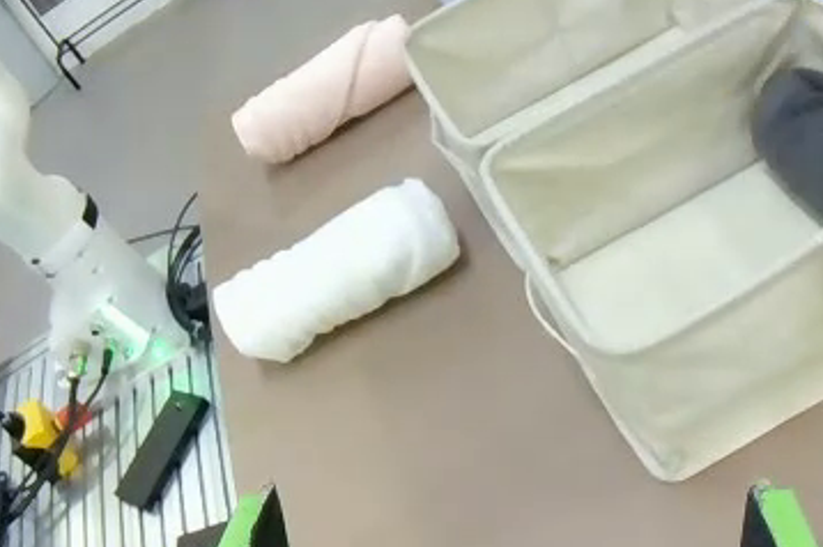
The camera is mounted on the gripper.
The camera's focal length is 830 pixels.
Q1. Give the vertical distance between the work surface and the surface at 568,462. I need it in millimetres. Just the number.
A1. 0

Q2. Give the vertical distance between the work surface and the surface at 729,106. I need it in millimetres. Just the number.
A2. 68

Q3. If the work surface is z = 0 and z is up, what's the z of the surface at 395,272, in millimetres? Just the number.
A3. 43

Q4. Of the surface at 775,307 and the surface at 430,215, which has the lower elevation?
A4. surface at 430,215

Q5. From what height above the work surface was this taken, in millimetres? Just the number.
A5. 487

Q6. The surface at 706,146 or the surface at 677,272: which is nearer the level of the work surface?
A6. surface at 677,272

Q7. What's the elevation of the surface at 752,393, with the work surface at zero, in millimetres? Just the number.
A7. 54

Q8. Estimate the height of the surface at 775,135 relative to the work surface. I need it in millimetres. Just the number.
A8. 64

